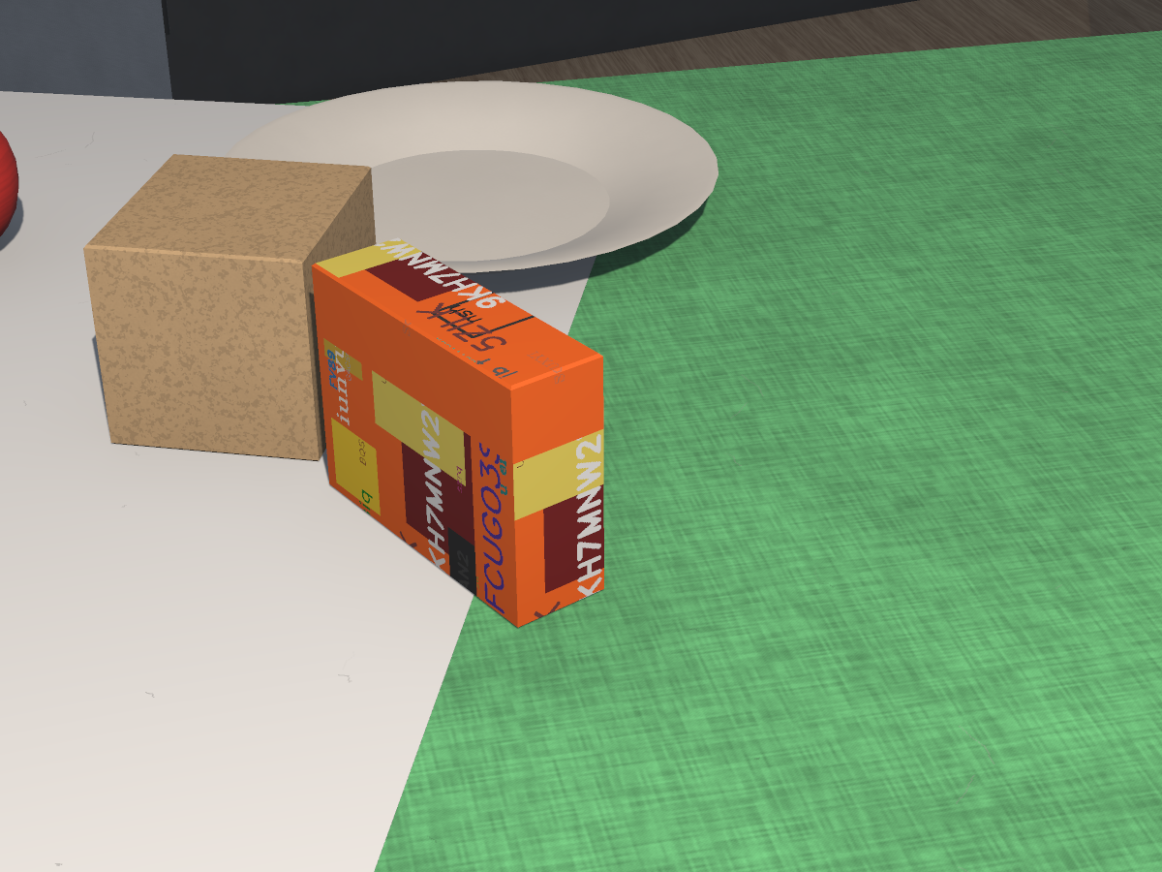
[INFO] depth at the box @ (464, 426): 50.8 centimetres
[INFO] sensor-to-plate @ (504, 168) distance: 78.3 centimetres
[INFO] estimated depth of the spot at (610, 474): 58.8 centimetres
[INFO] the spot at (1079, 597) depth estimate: 53.1 centimetres
